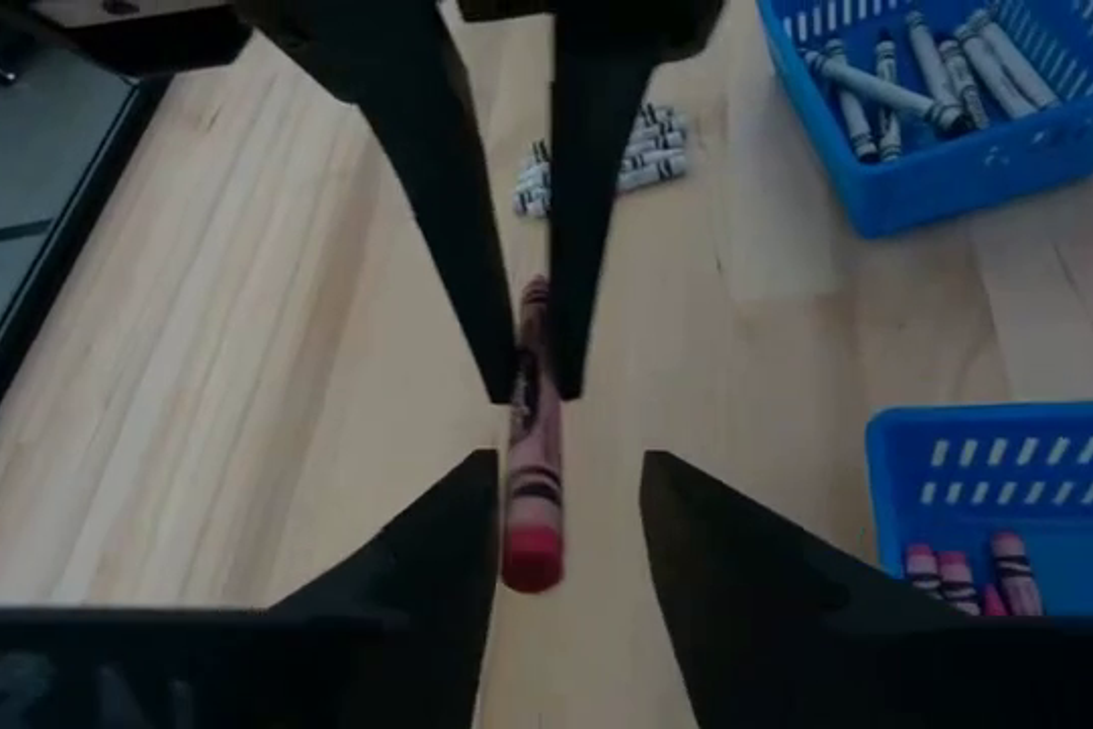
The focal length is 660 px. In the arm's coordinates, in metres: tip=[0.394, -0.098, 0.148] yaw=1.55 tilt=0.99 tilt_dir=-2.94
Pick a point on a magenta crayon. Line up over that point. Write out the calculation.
Magenta crayon: pixel (533, 515)
Spot straight below the gripper: (576, 484)
Gap right in the image ≈ 0.000 m
Gap up in the image ≈ -0.016 m
Image right, in the arm's axes = (cos(yaw), sin(yaw)) = (cos(1.55), sin(1.55)) = (0.021, 1.000)
Image up, in the arm's axes = (-sin(yaw), cos(yaw)) = (-1.000, 0.021)
Move = gap right × image right + gap up × image up = 0.000 × (0.021, 1.000) + (-0.016) × (-1.000, 0.021) = (0.016, 0.000) m
New position = tip + move = (0.394, -0.098) + (0.016, 0.000) = (0.410, -0.098) m
Length of the move = √(0.016² + 0.000²) = 0.016 m
Lined up to begin with (within 0.02 m)? 0.016 < 0.02, so yes
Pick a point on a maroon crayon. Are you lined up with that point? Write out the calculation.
Maroon crayon: pixel (960, 584)
Spot straight below the gripper: (576, 484)
Gap right in the image ≈ 0.085 m
Gap up in the image ≈ 0.011 m, ignoring height (the point only appears below the landing spot because of the viewpoint)
Image right, in the arm's axes = (cos(yaw), sin(yaw)) = (cos(1.55), sin(1.55)) = (0.021, 1.000)
Image up, in the arm's axes = (-sin(yaw), cos(yaw)) = (-1.000, 0.021)
Move = gap right × image right + gap up × image up = 0.085 × (0.021, 1.000) + 0.011 × (-1.000, 0.021) = (-0.009, 0.085) m
New position = tip + move = (0.394, -0.098) + (-0.009, 0.085) = (0.385, -0.013) m
Length of the move = √((-0.009)² + 0.085²) = 0.085 m
Lined up (within 0.02 m)? 0.085 ≥ 0.02, so no
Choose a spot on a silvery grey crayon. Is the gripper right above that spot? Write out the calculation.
Silvery grey crayon: pixel (851, 108)
Spot straight below the gripper: (576, 484)
Gap right in the image ≈ 0.109 m
Gap up in the image ≈ 0.215 m
Image right, in the arm's axes = (cos(yaw), sin(yaw)) = (cos(1.55), sin(1.55)) = (0.021, 1.000)
Image up, in the arm's axes = (-sin(yaw), cos(yaw)) = (-1.000, 0.021)
Move = gap right × image right + gap up × image up = 0.109 × (0.021, 1.000) + 0.215 × (-1.000, 0.021) = (-0.213, 0.114) m
New position = tip + move = (0.394, -0.098) + (-0.213, 0.114) = (0.181, 0.016) m
Length of the move = √((-0.213)² + 0.114²) = 0.242 m
Lined up (within 0.02 m)? 0.242 ≥ 0.02, so no
